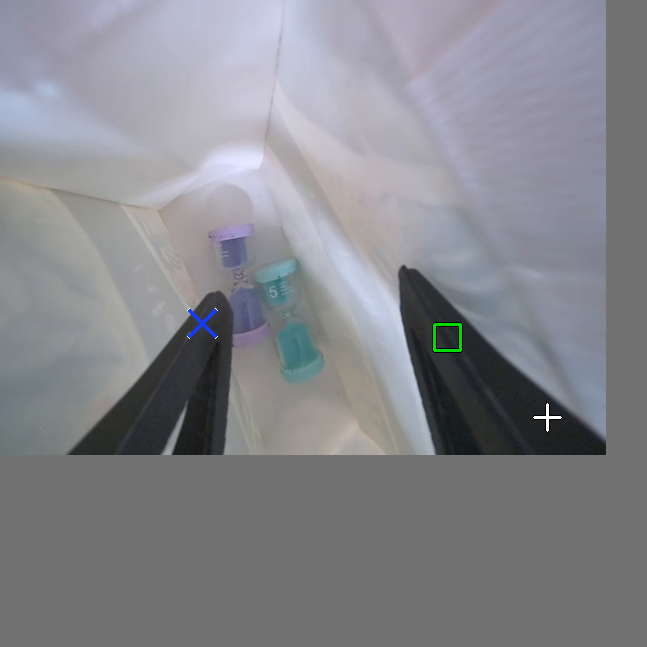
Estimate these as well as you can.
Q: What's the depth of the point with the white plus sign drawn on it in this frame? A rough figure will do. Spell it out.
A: Five centimetres.
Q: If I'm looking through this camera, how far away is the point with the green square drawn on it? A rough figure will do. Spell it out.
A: Seven centimetres.
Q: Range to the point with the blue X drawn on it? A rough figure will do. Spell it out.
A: Seven centimetres.
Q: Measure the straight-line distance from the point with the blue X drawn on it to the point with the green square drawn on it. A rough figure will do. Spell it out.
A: Seven centimetres.
